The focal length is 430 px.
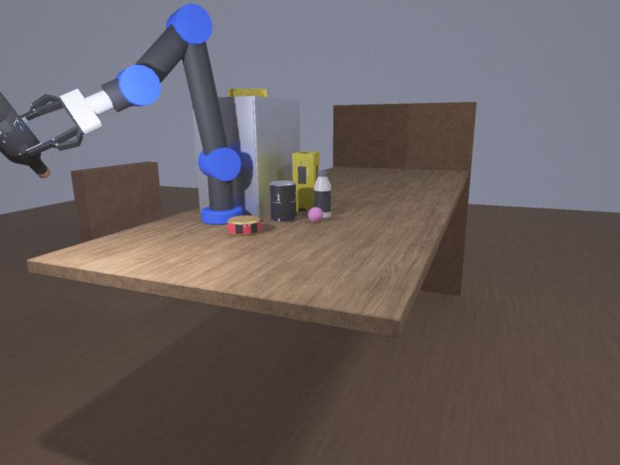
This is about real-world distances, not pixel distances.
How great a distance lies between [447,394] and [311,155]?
1051 mm

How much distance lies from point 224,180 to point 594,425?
4.823ft

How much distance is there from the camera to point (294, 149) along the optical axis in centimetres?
143.8

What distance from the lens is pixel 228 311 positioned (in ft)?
7.773

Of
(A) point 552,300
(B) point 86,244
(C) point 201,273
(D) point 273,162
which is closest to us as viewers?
(C) point 201,273

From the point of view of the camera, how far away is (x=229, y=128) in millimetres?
1243

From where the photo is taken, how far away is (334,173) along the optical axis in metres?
2.302

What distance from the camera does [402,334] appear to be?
210.1 cm

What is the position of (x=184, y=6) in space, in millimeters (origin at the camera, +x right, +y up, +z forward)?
(-299, 539, 1028)

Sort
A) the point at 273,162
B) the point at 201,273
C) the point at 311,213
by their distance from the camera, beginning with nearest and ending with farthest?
1. the point at 201,273
2. the point at 311,213
3. the point at 273,162

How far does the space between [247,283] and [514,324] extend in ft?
6.154

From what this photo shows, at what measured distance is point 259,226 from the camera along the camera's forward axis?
1.092 m

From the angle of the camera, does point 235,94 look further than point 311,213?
Yes

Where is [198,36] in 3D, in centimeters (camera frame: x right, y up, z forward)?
(-27.3, 48.1, 105.9)

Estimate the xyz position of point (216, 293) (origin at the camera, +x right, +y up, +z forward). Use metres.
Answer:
(-0.158, -0.103, 0.730)

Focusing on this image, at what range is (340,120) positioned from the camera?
2577 millimetres

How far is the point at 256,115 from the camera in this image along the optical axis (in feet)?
3.961

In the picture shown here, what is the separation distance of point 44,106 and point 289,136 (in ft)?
2.241

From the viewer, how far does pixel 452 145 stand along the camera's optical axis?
2.372 metres

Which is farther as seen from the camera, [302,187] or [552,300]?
[552,300]

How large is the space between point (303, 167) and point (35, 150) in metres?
0.692

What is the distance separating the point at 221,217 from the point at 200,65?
0.394 m

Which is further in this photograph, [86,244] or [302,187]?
[302,187]
